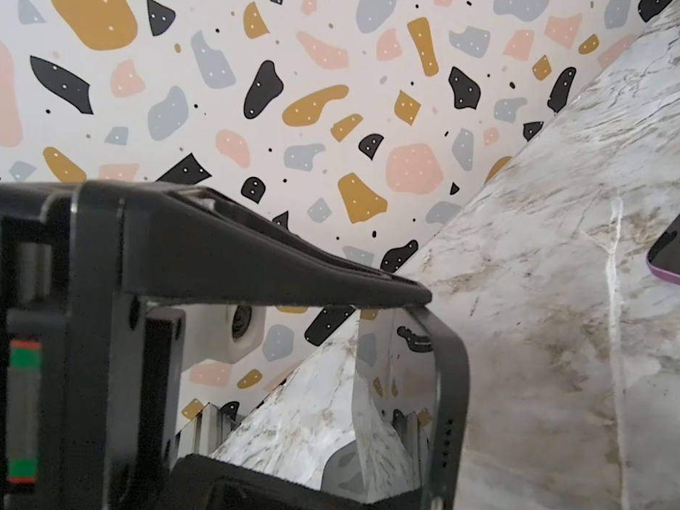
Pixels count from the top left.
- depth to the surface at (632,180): 11.7 in.
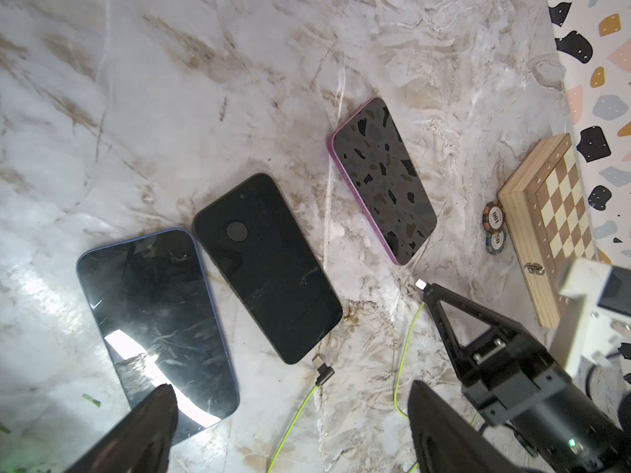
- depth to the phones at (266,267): 8.3 in.
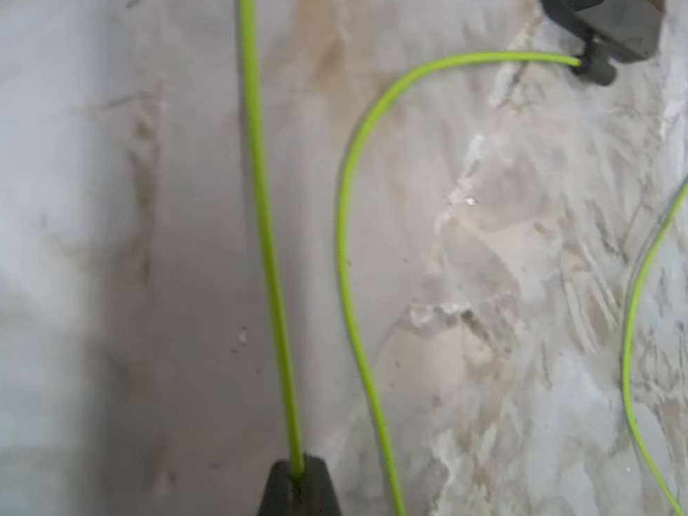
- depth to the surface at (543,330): 6.9 in.
